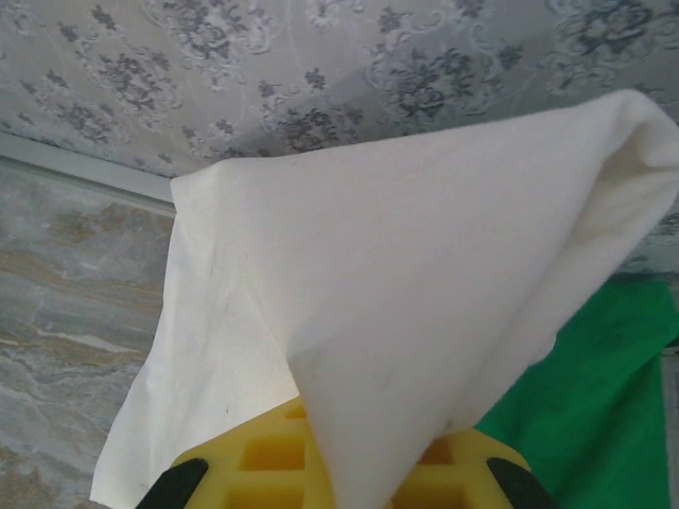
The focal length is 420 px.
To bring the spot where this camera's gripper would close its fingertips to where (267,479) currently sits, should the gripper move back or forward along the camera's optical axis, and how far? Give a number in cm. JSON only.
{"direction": "back", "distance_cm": 3.4}

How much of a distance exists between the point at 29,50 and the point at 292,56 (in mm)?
174

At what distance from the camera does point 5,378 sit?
0.913 feet

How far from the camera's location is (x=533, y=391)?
297 mm

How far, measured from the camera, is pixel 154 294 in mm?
312

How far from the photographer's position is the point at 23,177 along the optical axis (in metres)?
0.329

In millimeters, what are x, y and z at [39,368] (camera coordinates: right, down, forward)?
(-208, 79, 283)

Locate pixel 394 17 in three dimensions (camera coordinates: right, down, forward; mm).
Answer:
(23, -103, 178)

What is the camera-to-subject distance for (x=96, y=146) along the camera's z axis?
346 mm

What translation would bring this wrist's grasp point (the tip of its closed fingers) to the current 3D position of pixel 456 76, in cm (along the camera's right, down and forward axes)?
(5.5, -12.1, 10.6)

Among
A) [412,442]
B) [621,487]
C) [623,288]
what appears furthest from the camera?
[623,288]

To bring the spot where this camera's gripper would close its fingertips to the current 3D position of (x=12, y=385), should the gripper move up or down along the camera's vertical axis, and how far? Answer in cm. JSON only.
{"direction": "down", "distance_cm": 5.3}

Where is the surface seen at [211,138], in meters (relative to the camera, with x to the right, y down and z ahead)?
(-0.092, -0.083, 0.294)

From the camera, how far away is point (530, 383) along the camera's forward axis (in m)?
0.300

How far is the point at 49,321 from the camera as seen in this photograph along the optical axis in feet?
0.966

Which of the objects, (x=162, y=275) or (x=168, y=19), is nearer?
(x=168, y=19)

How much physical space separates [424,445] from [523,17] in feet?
0.556

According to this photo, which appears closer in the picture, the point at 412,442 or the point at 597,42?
the point at 412,442

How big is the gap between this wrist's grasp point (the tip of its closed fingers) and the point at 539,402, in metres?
0.255

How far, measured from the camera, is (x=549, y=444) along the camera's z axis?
0.932 feet

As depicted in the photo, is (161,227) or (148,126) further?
(161,227)

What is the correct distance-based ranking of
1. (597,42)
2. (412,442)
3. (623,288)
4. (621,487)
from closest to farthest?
(412,442) → (597,42) → (621,487) → (623,288)

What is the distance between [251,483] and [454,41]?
0.188 m

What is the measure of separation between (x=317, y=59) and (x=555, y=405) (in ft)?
0.906

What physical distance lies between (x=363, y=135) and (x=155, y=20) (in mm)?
126

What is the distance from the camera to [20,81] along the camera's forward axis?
11.17 inches

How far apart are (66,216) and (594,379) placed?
417mm
